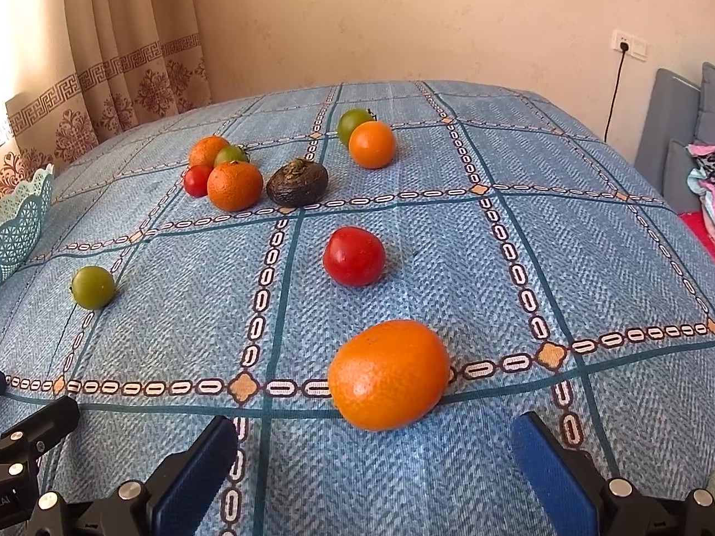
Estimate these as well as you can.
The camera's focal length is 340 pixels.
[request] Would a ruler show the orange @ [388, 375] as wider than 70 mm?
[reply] No
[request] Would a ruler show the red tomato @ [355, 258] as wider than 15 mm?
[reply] Yes
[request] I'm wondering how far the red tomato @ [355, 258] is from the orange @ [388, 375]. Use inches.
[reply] roughly 2.6 in
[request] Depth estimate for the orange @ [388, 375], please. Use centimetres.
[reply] Approximately 10.2 cm.
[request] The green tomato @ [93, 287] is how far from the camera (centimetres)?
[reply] About 15.2 cm from the camera.
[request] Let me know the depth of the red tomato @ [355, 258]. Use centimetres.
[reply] About 14.9 cm from the camera.
